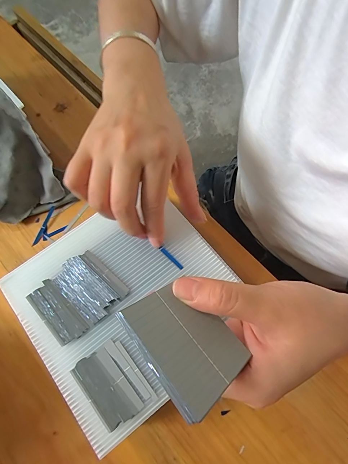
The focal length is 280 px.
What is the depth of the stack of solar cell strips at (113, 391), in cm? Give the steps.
Edge pixels: (92, 353), (135, 416)
True size ~ 5.7 cm
Apparent size = sqrt((135 - 92)**2 + (416 - 353)**2) = 76 px
Distance = focal length * true size / apparent size = 280 * 5.7 / 76 = 21.0 cm
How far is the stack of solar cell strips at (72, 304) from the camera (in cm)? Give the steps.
Edge pixels: (45, 325), (109, 269)
True size ~ 7.1 cm
Apparent size = sqrt((109 - 45)**2 + (325 - 269)**2) = 85 px
Distance = focal length * true size / apparent size = 280 * 7.1 / 85 = 23.4 cm
